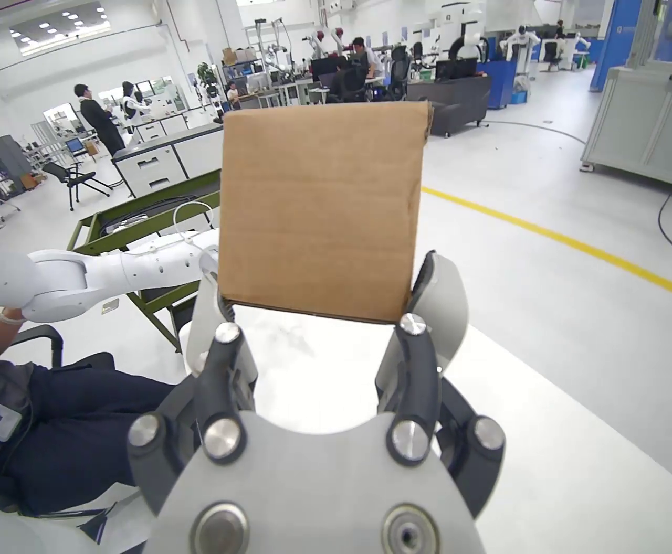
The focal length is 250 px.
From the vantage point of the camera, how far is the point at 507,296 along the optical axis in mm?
1229

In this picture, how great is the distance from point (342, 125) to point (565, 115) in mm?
4755

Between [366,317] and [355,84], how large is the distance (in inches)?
171.91

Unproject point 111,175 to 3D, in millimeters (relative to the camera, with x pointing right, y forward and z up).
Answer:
(-3345, 3770, 1471)

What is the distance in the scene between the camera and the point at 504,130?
289.0 centimetres

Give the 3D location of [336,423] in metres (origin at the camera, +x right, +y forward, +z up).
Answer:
(0.020, 0.456, -0.286)

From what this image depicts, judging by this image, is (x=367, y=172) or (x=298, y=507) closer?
(x=298, y=507)

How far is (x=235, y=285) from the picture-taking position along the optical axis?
0.330 ft

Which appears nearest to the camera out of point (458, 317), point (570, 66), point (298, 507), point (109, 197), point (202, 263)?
point (298, 507)

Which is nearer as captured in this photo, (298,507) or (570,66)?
(298,507)

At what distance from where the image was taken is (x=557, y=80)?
393.1 centimetres

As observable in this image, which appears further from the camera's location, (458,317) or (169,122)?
(169,122)

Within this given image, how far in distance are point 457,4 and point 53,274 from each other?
394.2 cm

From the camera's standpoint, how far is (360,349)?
556 millimetres

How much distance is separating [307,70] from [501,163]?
3759mm

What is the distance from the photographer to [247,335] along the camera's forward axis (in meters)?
0.640

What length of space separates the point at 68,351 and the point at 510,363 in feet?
7.219

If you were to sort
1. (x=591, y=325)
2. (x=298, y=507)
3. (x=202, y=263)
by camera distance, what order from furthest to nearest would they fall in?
(x=591, y=325) → (x=202, y=263) → (x=298, y=507)

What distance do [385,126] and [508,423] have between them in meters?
0.530

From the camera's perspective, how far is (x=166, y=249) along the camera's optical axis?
1.655 feet

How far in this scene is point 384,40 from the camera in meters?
4.315

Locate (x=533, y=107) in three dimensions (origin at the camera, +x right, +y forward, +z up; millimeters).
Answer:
(3108, 3395, 2403)

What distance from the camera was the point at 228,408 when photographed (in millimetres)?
63
